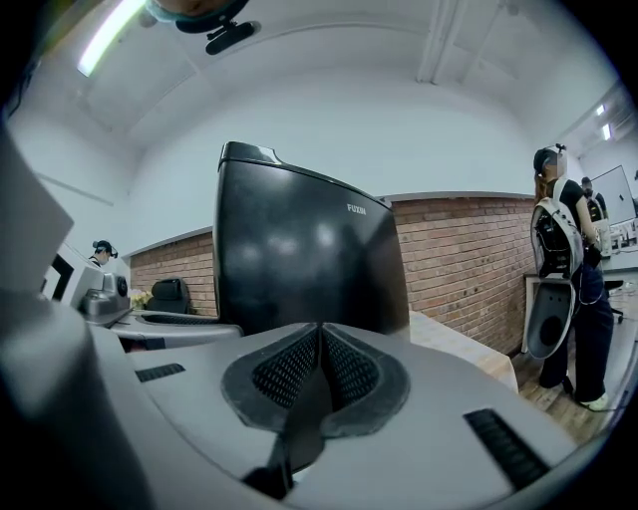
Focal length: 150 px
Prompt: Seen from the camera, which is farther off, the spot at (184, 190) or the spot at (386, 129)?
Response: The spot at (184, 190).

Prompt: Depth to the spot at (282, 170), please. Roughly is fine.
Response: ~6in.

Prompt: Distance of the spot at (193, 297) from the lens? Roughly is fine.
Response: ~38in.

